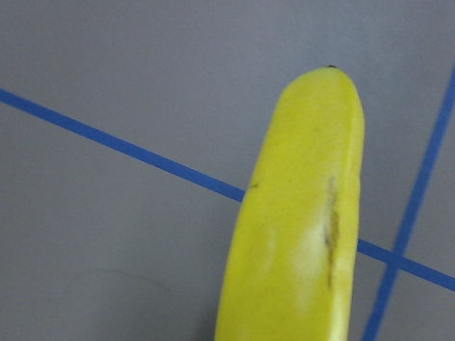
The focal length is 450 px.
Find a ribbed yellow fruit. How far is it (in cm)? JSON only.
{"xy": [285, 299], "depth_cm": 12.0}
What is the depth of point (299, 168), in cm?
13.4
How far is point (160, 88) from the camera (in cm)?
40.0
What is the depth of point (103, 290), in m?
0.38
